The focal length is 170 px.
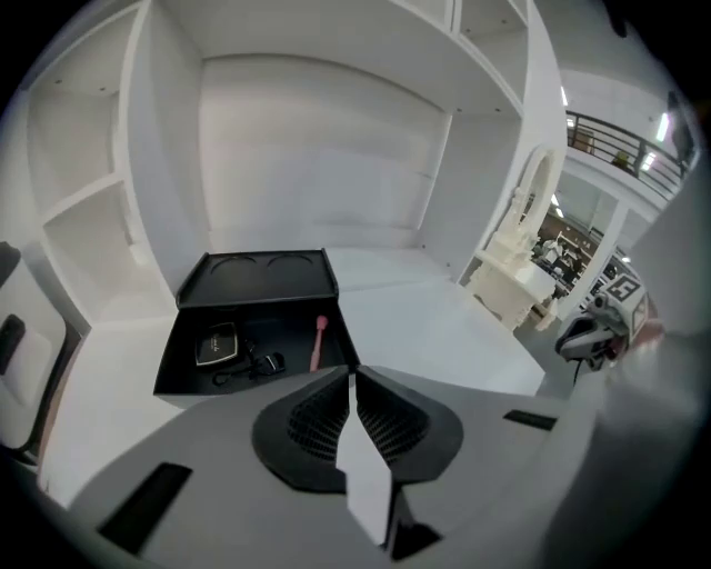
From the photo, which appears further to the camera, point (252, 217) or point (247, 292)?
point (252, 217)

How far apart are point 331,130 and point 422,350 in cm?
52.2

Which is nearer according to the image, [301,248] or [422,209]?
[301,248]

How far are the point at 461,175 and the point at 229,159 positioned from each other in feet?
2.04

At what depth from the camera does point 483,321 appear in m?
0.36

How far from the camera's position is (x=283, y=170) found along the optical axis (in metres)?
0.34

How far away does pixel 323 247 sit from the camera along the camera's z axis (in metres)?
0.50

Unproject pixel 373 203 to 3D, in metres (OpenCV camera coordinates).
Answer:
(0.061, -0.244, 0.477)

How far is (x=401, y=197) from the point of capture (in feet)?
1.63

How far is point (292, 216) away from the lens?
0.41 meters

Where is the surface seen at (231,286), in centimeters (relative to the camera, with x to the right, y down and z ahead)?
(-18.4, 0.3, 21.9)

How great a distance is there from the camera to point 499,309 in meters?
0.75

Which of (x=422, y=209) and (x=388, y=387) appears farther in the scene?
(x=422, y=209)

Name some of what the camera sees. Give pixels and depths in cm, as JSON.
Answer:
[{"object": "pink brush", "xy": [319, 339], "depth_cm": 25.1}, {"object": "dark compact", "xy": [216, 346], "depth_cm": 19.1}, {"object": "black eyelash curler", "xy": [249, 363], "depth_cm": 19.6}]

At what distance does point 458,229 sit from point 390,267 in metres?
0.25

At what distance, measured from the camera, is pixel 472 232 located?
1.363 ft

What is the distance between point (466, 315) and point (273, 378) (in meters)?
0.43

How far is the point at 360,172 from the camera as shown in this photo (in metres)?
0.41
